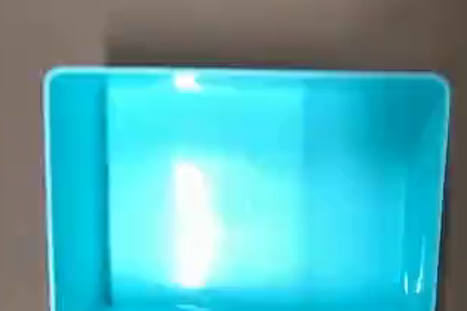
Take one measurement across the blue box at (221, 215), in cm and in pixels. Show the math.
True span ≈ 32.3 cm
Edge pixels: (47, 209), (442, 223)
Span in pixels = sqrt((442 - 47)^2 + (223 - 209)^2) = 395 px
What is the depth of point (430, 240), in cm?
47.8
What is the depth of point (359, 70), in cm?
54.4
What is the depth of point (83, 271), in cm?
53.3
